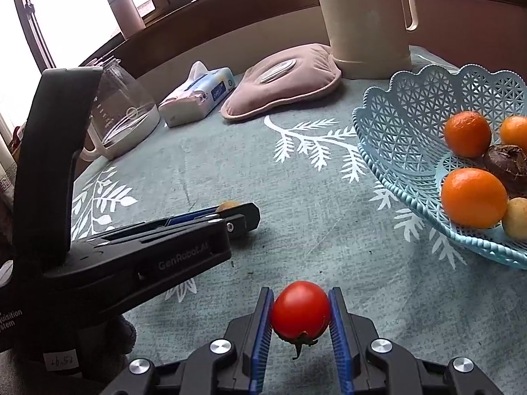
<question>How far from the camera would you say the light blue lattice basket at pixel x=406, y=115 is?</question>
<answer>19.5 cm</answer>
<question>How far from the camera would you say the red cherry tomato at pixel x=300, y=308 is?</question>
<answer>10.3 cm</answer>
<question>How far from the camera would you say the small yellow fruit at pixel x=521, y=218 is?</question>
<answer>11.5 cm</answer>
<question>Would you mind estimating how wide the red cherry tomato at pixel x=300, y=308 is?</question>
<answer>2.7 cm</answer>
